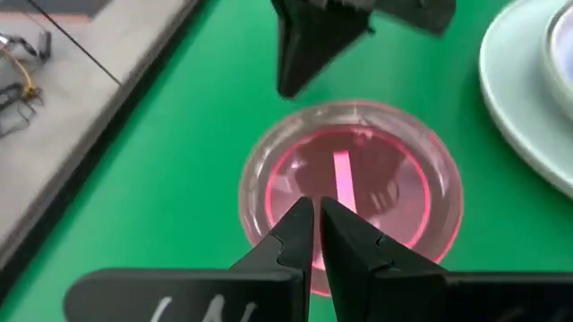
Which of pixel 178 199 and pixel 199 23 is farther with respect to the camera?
pixel 199 23

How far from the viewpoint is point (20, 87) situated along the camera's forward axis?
2021 millimetres

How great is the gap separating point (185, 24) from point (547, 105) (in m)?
0.400

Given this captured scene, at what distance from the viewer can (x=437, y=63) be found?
27.5cm

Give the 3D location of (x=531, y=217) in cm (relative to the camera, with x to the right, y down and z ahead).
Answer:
(15.9, 3.5, 18.7)

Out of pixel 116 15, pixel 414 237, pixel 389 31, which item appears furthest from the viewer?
pixel 116 15

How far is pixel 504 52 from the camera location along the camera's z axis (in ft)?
0.769

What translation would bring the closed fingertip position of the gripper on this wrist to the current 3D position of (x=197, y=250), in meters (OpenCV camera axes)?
(-0.080, 0.047, 0.111)

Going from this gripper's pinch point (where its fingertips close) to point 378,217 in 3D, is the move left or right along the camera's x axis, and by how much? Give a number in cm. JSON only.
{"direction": "right", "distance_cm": 5.0}

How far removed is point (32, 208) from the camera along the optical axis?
0.258 metres

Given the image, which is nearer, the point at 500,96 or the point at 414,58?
the point at 500,96

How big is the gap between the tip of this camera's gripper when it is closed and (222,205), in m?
0.144

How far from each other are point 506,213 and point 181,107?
11.87 inches

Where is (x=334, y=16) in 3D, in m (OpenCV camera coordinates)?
(0.030, -0.096, 0.187)

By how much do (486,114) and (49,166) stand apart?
202.2 cm

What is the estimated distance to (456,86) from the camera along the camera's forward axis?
0.257 meters

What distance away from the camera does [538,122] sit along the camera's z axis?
198mm

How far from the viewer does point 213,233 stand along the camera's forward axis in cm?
22.6

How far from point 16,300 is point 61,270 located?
36 mm

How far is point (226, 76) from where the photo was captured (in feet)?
1.058

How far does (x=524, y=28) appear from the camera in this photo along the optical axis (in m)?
0.247

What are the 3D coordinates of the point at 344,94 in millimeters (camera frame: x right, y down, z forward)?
(53, -67, 278)

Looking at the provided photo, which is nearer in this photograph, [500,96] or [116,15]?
[500,96]

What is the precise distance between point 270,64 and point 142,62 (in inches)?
6.35

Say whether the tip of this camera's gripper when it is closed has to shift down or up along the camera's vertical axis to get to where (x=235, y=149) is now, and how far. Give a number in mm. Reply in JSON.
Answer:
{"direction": "up", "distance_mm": 32}

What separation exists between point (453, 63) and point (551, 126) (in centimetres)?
10.7

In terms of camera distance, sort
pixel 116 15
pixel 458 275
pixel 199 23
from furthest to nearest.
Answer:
pixel 116 15, pixel 199 23, pixel 458 275
